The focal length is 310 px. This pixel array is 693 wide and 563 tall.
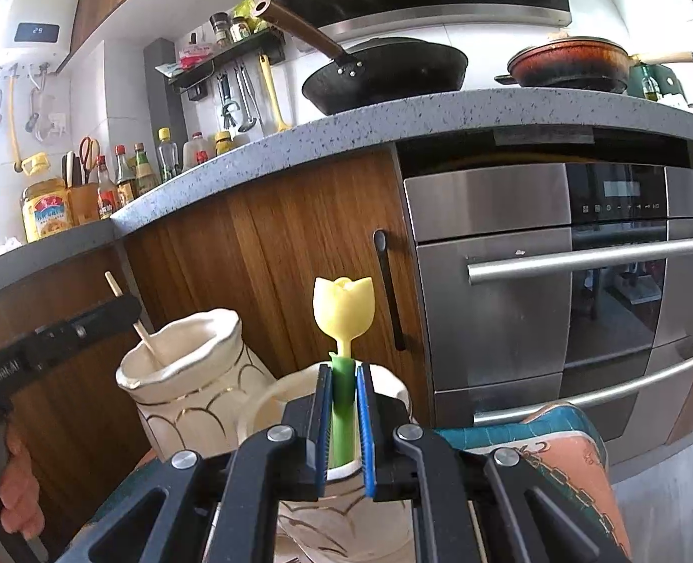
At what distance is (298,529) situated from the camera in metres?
0.099

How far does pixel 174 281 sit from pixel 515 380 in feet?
1.767

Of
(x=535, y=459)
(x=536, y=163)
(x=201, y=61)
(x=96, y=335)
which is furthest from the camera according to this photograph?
(x=201, y=61)

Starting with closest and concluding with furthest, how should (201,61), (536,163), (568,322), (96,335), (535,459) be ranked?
(96,335), (535,459), (536,163), (568,322), (201,61)

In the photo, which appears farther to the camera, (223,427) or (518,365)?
(518,365)

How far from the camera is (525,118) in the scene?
24.7 cm

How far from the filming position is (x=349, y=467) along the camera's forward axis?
95 mm

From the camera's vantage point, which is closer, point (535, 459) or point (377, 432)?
point (377, 432)

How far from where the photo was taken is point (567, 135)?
33.9cm

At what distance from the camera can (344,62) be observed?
422 mm

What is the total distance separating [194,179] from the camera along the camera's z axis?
344 millimetres

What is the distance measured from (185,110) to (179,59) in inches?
8.50

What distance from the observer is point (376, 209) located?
34.2 centimetres

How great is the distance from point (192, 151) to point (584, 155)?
979mm

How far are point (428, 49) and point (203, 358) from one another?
57.0 cm

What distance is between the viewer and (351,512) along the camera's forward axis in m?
0.096

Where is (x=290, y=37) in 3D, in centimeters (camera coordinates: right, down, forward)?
(-17.4, -79.1, 75.0)

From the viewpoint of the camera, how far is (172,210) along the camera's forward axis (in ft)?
1.201

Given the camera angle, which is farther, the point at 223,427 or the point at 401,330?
the point at 401,330

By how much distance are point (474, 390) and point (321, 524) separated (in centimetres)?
35.9

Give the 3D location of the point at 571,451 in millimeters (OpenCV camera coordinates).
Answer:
(175, 127, 162)

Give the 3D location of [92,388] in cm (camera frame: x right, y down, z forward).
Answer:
(-39.6, 16.0, 33.6)

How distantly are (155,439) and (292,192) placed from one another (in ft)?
0.986
